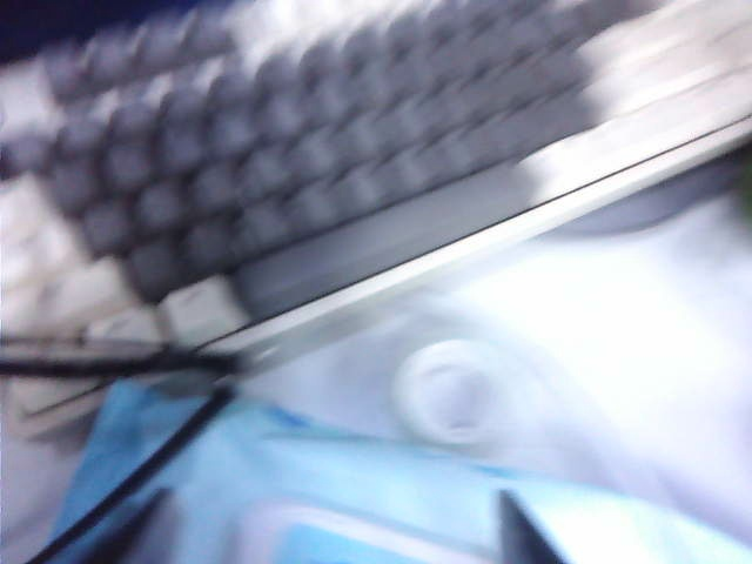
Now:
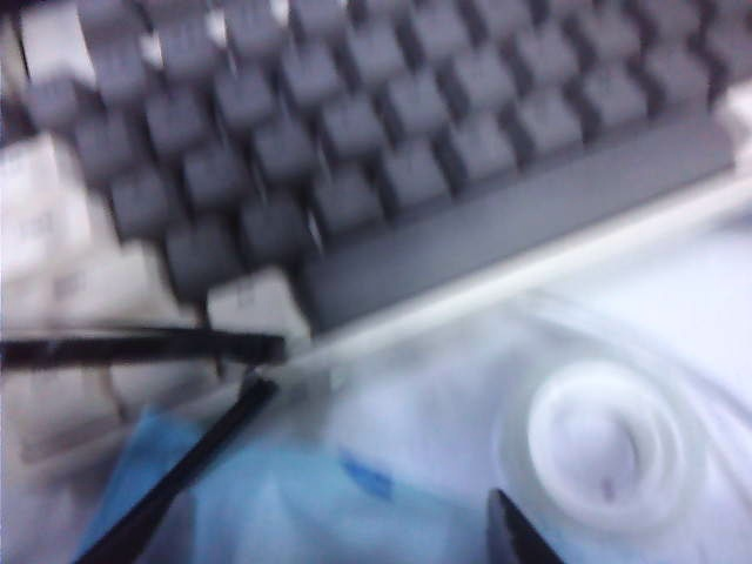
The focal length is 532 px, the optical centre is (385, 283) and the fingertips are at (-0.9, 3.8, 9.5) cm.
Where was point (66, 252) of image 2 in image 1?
[49, 265]
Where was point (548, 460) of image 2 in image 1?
[421, 404]
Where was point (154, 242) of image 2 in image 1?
[122, 256]
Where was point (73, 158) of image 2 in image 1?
[52, 193]
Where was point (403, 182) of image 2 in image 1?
[304, 213]
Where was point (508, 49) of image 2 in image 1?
[374, 120]
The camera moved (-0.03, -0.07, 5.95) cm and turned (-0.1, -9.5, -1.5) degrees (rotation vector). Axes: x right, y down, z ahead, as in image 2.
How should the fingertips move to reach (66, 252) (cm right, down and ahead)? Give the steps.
Same point in image 1: (49, 265)
Lens distortion: small
With the camera's turn undone = (49, 265) rotated by (0.1, 9.5, 1.5) degrees = (162, 259)
Disparity in x = 162 − 66 = 96 px
Pixels from centre = 162 − 385 = -223 px
Depth = (focal length × move right − pixels from centre × move ahead) / disparity = (532 × (-0.03) − (-223) × 5.95) / 96 = (-15.96 − (-1326.85)) / 96 = 1310.89 / 96 = 13.7 cm
Right of the camera = (x − centre x) × depth / focal length = (66 − 385) × 13.7 / 532 = -8.2 cm
Down from the camera = (y − centre y) × depth / focal length = (252 − 283) × 13.7 / 532 = -0.8 cm
From the fingertips = (right, down, depth) − fingertips = (-8.2, -0.8, 13.7) − (-0.9, 3.8, 9.5) = (-7.3, -4.6, 4.2) cm
Between the fingers? no
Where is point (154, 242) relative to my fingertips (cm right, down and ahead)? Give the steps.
Same point in image 1: (122, 256)
Lens distortion: small
With the camera's turn undone = (122, 256) rotated by (0.1, 9.5, 1.5) degrees = (225, 251)
Disparity in x = 225 − 154 = 71 px
Pixels from centre = 225 − 385 = -160 px
Depth = (focal length × move right − pixels from centre × move ahead) / disparity = (532 × (-0.03) − (-160) × 5.95) / 71 = (-15.96 − (-952)) / 71 = 936.04 / 71 = 13.2 cm
Right of the camera = (x − centre x) × depth / focal length = (154 − 385) × 13.2 / 532 = -5.7 cm
Down from the camera = (y − centre y) × depth / focal length = (242 − 283) × 13.2 / 532 = -1.0 cm
From the fingertips = (right, down, depth) − fingertips = (-5.7, -1.0, 13.2) − (-0.9, 3.8, 9.5) = (-4.8, -4.8, 3.7) cm
Between the fingers? no
